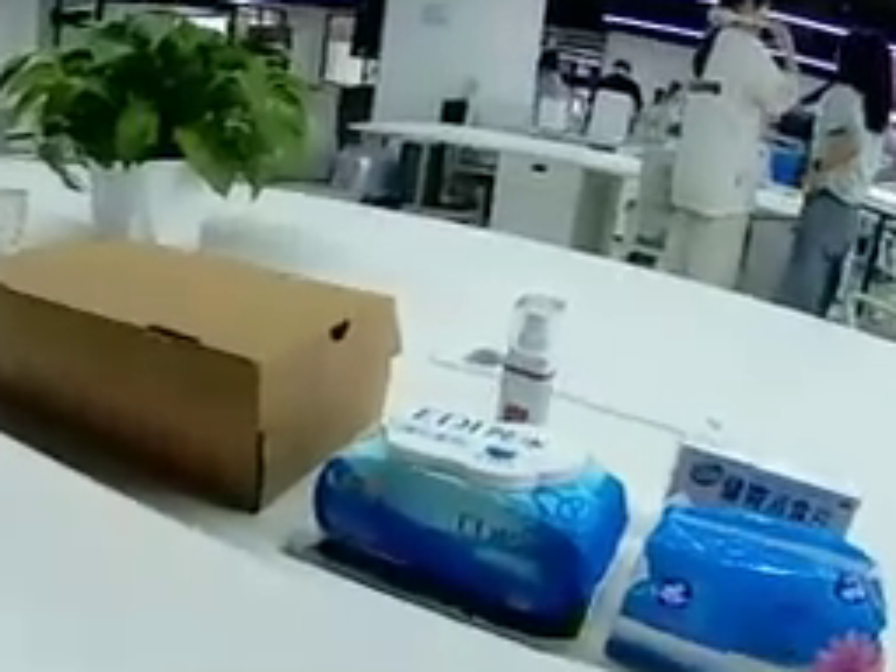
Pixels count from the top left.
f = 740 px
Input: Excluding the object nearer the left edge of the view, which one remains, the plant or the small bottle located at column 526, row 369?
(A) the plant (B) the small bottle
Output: (B) the small bottle
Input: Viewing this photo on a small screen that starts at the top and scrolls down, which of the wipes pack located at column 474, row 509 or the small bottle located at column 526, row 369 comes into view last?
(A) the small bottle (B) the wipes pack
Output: (B) the wipes pack
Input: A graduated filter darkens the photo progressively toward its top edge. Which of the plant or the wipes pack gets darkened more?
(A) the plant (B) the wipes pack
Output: (A) the plant
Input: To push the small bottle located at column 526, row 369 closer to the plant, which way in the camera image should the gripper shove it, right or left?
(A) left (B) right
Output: (A) left
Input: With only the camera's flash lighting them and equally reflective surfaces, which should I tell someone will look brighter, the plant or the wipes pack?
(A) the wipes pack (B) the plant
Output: (A) the wipes pack
